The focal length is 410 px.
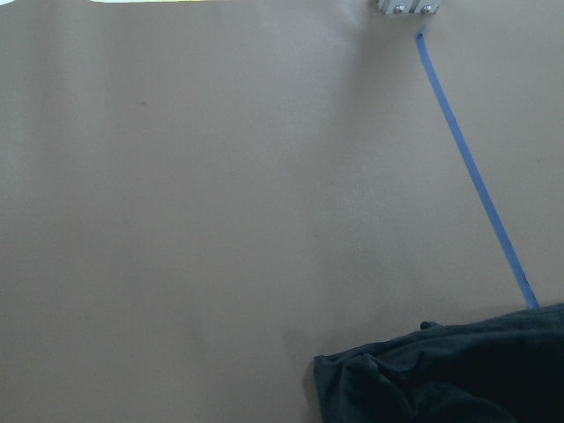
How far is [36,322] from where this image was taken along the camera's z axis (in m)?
0.266

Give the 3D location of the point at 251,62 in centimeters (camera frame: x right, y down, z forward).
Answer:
(-2.9, -14.0, 37.9)

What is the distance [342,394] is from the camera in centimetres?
27.0

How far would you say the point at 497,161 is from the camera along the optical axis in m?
0.380

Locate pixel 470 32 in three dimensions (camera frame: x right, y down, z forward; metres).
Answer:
(0.204, -0.197, 0.444)

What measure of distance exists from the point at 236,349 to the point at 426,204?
19.7 centimetres

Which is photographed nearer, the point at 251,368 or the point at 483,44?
the point at 251,368

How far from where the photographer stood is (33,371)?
0.254 m

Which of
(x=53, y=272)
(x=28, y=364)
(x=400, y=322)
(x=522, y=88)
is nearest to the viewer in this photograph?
(x=28, y=364)

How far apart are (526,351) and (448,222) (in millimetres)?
111

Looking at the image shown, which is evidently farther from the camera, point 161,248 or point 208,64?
point 208,64

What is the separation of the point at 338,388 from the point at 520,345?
0.137 m

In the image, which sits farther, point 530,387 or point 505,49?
point 505,49

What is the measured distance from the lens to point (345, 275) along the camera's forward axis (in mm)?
313

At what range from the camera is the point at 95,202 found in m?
0.304

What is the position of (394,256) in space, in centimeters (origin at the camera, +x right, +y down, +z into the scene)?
(8.9, 3.3, 32.6)

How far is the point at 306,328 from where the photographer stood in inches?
11.50

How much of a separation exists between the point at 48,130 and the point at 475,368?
362 millimetres

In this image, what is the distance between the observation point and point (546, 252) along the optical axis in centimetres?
35.0

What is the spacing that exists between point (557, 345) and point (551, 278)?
63 mm

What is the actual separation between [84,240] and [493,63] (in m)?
0.428

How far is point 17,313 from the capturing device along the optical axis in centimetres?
26.6

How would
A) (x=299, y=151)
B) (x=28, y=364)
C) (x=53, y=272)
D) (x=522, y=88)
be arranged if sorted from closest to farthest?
(x=28, y=364) < (x=53, y=272) < (x=299, y=151) < (x=522, y=88)
